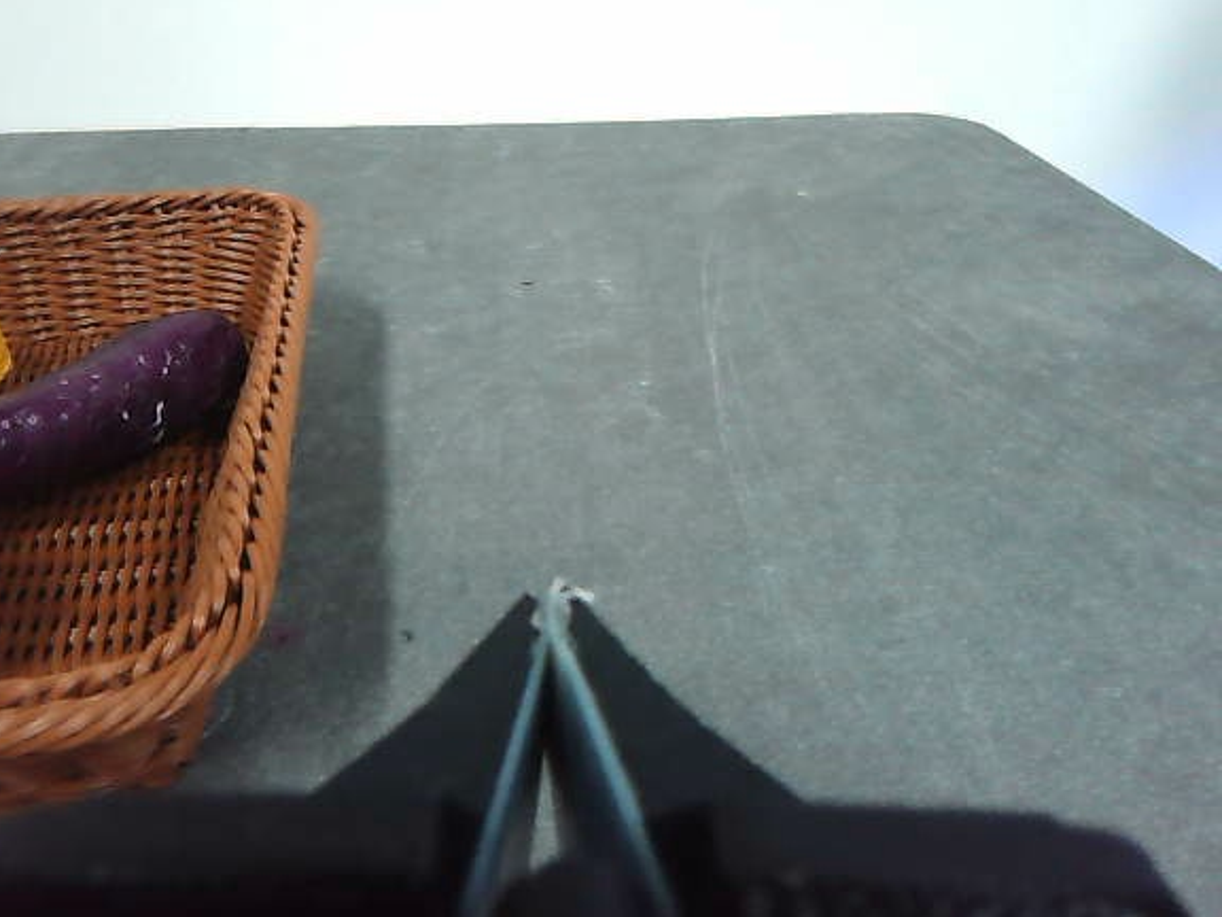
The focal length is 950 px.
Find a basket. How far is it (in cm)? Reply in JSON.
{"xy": [126, 586], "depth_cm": 28.7}
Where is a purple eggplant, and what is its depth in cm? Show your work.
Position in the image: (172, 370)
Edge pixels: (38, 378), (82, 477)
Size in pixels = √((82 − 38)² + (477 − 378)²) = 108 px
Real size ≈ 3.3 cm
Distance from the camera = focal length × real size / size in pixels = 950 × 3.3 / 108 = 29.0 cm
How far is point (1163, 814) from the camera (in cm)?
24.4
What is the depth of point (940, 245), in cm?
54.4
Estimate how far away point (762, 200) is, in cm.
59.8
